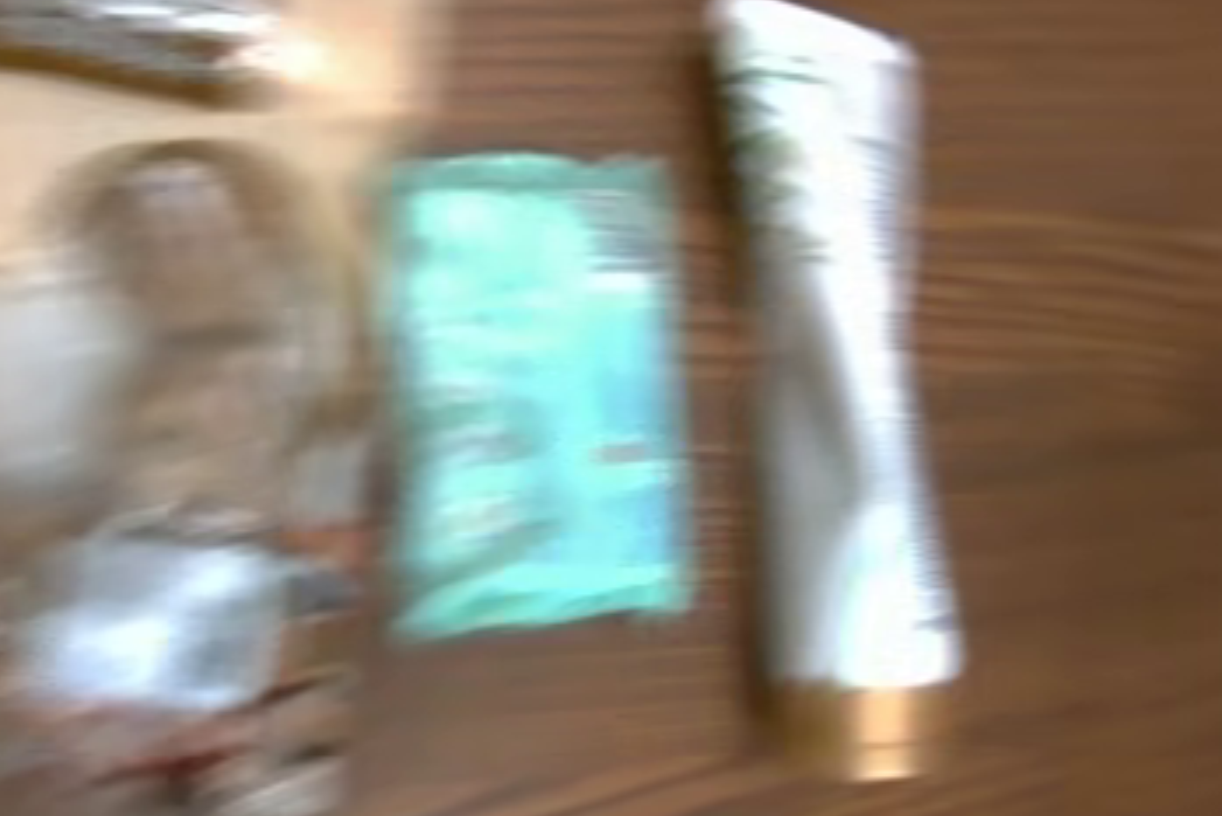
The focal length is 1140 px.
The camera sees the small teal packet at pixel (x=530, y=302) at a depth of 28.7 cm.
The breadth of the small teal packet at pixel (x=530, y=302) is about 7.4 cm.
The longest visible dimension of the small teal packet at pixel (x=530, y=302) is 12.2 cm.
